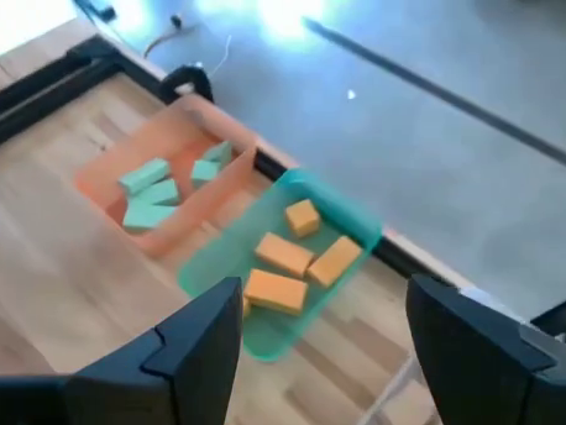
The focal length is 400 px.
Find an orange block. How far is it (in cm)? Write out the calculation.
Position in the image: (273, 290)
Edge pixels: (270, 308), (279, 276)
Apparent span = √((279 − 270)² + (308 − 276)²) = 33 px
Real span ≈ 3.5 cm
Distance from the camera = focal length × real span ÷ apparent span = 400 × 3.5 ÷ 33 = 42.4 cm
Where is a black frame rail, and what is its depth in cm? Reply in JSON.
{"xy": [17, 106], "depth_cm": 59.1}
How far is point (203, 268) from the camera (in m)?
0.448
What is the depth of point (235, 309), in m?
0.093
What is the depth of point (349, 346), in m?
0.421
